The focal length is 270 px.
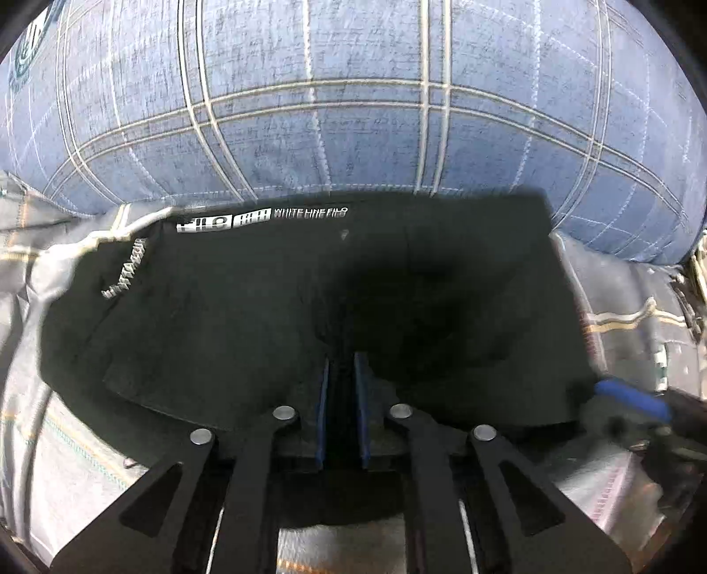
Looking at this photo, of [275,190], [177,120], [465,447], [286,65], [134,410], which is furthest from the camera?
[275,190]

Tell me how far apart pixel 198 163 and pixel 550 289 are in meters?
0.28

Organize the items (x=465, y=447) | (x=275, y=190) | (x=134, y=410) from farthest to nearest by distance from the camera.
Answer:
(x=275, y=190)
(x=134, y=410)
(x=465, y=447)

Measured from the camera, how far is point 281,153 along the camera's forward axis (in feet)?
0.64

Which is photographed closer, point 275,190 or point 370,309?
point 370,309

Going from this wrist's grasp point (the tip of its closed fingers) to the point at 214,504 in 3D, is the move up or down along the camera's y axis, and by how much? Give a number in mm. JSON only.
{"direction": "down", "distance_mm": 20}

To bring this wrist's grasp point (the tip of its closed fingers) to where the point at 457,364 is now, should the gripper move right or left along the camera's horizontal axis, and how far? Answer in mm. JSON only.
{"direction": "right", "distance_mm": 57}

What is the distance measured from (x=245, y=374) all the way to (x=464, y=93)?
0.22 metres

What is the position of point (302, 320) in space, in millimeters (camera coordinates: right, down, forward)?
(-20, 16, 139)

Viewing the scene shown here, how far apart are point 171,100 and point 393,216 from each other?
19.5 centimetres

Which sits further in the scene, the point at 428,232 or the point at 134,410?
the point at 428,232

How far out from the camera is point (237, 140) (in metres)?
0.18

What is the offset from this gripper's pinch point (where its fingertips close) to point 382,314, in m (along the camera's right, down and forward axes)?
(0.022, -0.021, 0.013)

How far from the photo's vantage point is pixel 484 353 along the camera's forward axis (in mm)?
121

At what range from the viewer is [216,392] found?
0.12 metres

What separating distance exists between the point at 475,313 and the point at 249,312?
0.397 feet

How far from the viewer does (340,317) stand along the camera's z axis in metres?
0.14

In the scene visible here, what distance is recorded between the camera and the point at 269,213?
181 millimetres

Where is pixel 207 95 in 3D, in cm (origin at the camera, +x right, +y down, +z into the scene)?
(-9.8, -14.2, 14.5)

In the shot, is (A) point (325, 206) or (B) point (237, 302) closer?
(B) point (237, 302)

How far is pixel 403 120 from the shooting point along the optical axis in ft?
0.55

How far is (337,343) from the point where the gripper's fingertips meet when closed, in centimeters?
0.9

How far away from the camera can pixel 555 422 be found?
9.0 cm

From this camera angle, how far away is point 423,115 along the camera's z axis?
0.527 ft

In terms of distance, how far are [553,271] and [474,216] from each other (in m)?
0.06

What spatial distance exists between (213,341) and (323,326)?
5.9 cm

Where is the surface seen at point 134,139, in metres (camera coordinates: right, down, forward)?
(-0.183, -0.133, 0.161)
